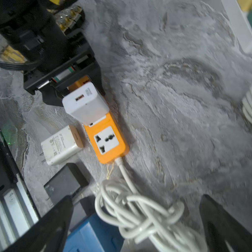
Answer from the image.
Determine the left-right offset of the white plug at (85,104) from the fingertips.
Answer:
7.4 cm to the left or so.
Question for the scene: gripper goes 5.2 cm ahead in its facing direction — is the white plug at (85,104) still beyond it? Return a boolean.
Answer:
true
